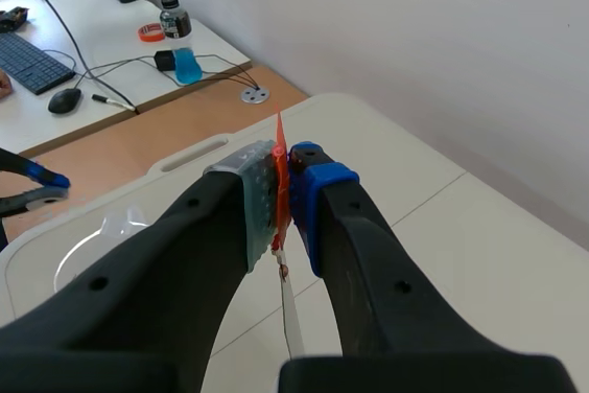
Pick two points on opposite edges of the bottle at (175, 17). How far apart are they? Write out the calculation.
Real size: about 6.8 cm
Endpoints: (160, 17), (189, 17)
Size in pixels = 189 - 160 = 29 px
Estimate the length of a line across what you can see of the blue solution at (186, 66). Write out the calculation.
Real size: about 9.1 cm
Endpoints: (182, 48), (191, 82)
Size in pixels = sqrt((191 - 182)^2 + (82 - 48)^2) = 35 px
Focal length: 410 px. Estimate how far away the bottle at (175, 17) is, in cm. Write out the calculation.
Distance = focal length * real size / size in pixels = 410 * 6.8 / 29 = 96.1 cm
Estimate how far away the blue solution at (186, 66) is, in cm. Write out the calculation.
Distance = focal length * real size / size in pixels = 410 * 9.1 / 35 = 106.6 cm
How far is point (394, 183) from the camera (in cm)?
54.1
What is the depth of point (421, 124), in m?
0.79
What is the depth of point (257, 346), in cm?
38.9
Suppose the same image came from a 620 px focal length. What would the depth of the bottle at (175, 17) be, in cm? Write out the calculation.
Distance = focal length * real size / size in pixels = 620 * 6.8 / 29 = 145.4 cm
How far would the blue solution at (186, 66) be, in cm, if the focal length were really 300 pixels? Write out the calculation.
Distance = focal length * real size / size in pixels = 300 * 9.1 / 35 = 78.0 cm
